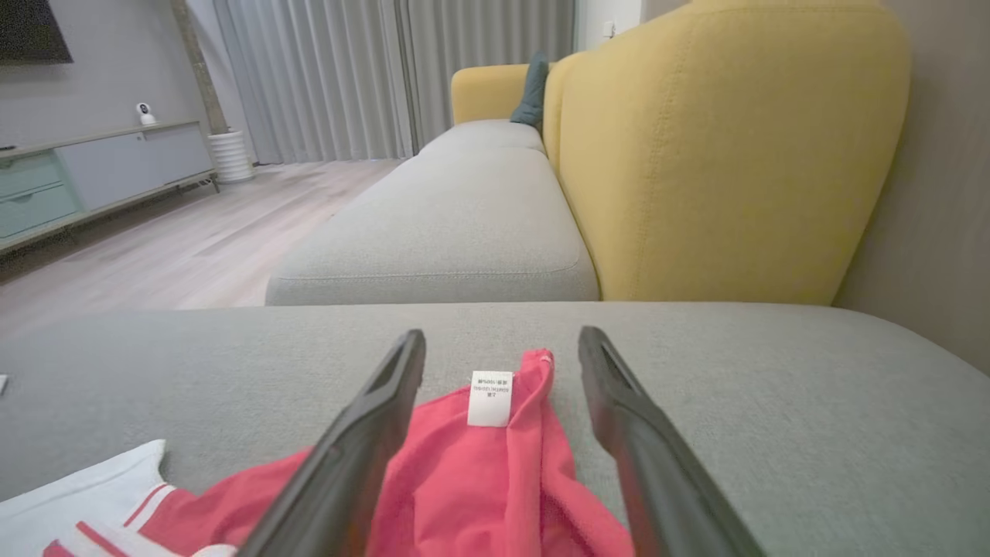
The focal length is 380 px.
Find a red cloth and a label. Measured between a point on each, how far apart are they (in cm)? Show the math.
Red cloth: at (479, 480), depth: about 20.0 cm
Label: at (489, 399), depth: about 23.0 cm
Offset in the image plane: about 3.6 cm
Depth offset = 23.0 - 20.0 = 3.0 cm
Distance = sqrt(offset in the image plane^2 + depth offset^2) = sqrt(3.6^2 + 3.0^2) = 4.7 cm
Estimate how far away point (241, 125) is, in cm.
347.9
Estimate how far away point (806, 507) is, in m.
0.204
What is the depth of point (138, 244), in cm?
184.5
